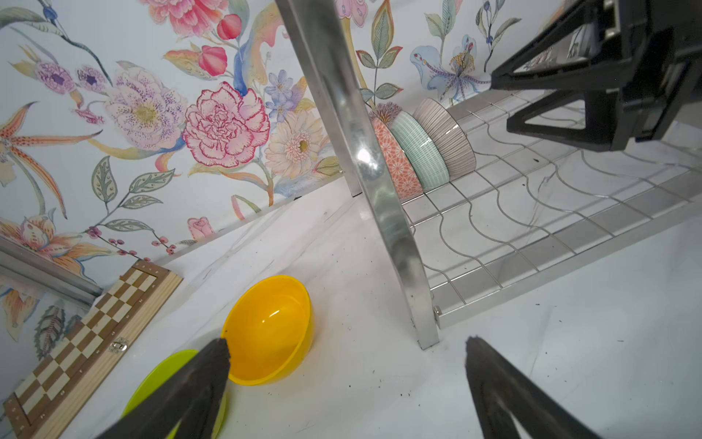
How far off is the dish rack at (365, 159) from whoever took this picture? Roughly is fine.
15cm

Can you tell me which is farther away, the chessboard at (87, 342) or the surface at (316, 54)?
the chessboard at (87, 342)

What distance is the surface at (276, 46) from the camera at? Roughly is fine.
40cm

Which is nearest the camera out of the orange-yellow bowl at (270, 330) and the surface at (456, 348)?
the surface at (456, 348)

What depth would a depth sensor at the camera report for the surface at (460, 174)? Roughly is fine.
33cm

which is deeper the surface at (513, 215) or the surface at (588, 391)
the surface at (513, 215)

How far does the camera sit from the surface at (294, 327)? Roughly is fine.
31cm

